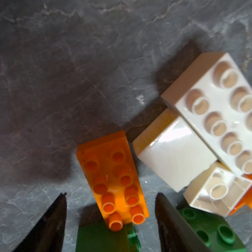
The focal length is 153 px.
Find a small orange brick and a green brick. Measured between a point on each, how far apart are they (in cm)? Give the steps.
Small orange brick: pixel (113, 180), depth ≈ 9.7 cm
Green brick: pixel (101, 237), depth ≈ 11.0 cm
Offset in the image plane ≈ 4.5 cm
Depth offset = 11.0 - 9.7 = 1.3 cm
Straight-line distance = √(offset in the image plane² + depth offset²) = √(4.5² + 1.3²) = 4.7 cm
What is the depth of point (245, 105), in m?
0.076
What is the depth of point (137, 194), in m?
0.100
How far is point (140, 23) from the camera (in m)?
0.079
